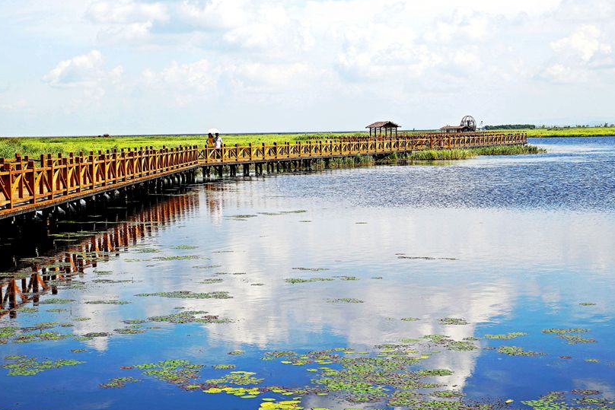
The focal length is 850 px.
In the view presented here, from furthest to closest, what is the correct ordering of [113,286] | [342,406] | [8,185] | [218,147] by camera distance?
[218,147], [8,185], [113,286], [342,406]

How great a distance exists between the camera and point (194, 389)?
995cm

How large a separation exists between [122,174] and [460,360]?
31.1m

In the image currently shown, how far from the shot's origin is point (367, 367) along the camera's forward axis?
426 inches

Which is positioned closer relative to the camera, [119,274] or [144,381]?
[144,381]

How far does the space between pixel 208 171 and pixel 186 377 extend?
178ft

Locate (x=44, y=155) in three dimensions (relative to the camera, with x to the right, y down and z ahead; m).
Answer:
(-8.84, -1.66, 28.54)

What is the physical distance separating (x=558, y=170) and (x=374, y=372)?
188 feet

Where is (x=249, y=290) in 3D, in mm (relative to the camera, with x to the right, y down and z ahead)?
(-1121, 1642, 16346)

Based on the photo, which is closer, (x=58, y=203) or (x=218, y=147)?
(x=58, y=203)

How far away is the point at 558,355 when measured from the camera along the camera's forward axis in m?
11.4

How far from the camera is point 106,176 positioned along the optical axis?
36929 mm

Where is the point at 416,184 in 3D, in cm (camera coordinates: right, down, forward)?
(652, -122, 5094)

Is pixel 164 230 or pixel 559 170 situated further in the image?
pixel 559 170

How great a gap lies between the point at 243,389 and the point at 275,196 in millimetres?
32246

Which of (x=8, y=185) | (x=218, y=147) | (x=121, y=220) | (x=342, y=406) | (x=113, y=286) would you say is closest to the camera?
(x=342, y=406)

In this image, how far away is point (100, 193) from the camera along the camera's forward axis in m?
34.1

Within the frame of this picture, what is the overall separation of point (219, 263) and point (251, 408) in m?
10.7

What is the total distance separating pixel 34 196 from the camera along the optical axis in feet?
87.5

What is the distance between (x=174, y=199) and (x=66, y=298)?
25790mm

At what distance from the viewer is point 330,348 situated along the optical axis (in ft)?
38.9

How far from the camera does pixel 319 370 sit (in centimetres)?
1070

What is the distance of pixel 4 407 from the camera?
936 centimetres
